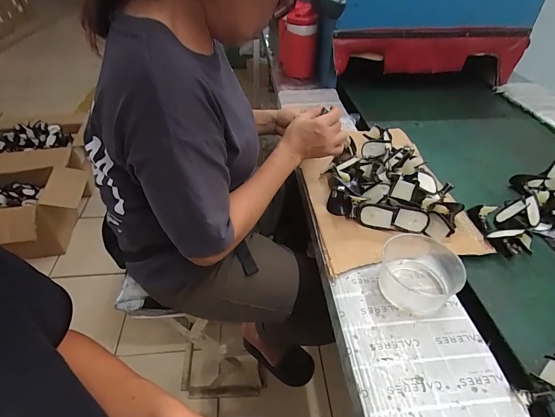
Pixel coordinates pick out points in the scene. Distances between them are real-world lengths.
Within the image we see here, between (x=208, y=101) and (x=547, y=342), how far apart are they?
0.606 metres

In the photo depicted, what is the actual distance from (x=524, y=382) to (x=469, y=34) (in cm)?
110.8

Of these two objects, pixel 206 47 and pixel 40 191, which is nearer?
pixel 206 47

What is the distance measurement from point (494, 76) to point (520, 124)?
0.324 metres

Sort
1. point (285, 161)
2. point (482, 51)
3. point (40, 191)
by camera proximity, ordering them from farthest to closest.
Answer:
point (40, 191)
point (482, 51)
point (285, 161)

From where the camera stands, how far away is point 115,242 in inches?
27.41

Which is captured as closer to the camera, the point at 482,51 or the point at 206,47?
the point at 206,47

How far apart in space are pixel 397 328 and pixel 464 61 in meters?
1.126

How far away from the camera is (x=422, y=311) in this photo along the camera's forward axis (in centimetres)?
50.2

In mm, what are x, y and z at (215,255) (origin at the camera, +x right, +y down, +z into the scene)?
(-101, 77, 549)

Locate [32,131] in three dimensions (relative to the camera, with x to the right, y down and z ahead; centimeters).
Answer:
(-149.0, -46.9, 203.1)

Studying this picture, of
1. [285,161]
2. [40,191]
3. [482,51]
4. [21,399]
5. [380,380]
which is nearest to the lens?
[21,399]

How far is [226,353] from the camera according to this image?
1.040 meters

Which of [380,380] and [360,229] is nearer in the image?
[380,380]

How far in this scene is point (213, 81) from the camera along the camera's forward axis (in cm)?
50.5

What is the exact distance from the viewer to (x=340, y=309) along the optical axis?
50.9 cm

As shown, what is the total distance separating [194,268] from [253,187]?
7.89 inches

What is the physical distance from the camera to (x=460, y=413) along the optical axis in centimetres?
40.1

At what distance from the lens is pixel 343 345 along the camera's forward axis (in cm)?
47.8

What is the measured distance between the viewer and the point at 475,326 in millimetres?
496

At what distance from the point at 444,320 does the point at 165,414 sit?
399mm

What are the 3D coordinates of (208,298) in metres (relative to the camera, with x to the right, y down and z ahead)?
(-0.139, 0.181, 0.667)

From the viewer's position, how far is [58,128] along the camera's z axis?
6.997 feet
